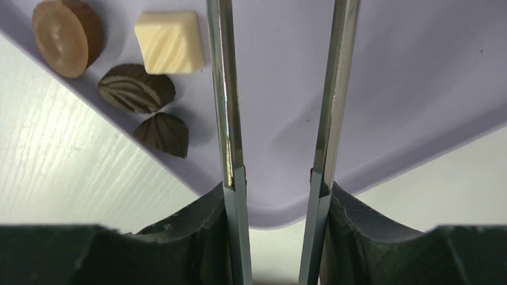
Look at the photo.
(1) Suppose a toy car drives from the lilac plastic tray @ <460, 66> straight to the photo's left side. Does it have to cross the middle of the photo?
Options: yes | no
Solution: yes
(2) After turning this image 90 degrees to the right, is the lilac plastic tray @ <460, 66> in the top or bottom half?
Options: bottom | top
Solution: bottom
